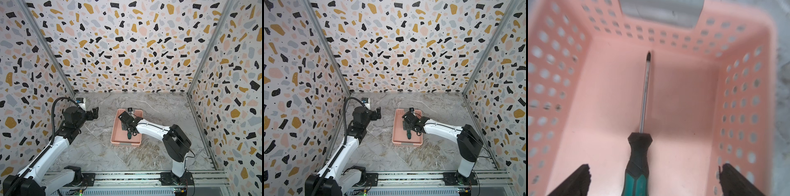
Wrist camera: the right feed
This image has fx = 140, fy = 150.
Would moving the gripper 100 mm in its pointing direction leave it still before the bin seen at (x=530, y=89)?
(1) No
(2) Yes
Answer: 1
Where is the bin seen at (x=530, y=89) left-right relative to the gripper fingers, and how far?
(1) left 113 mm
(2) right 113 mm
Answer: 1
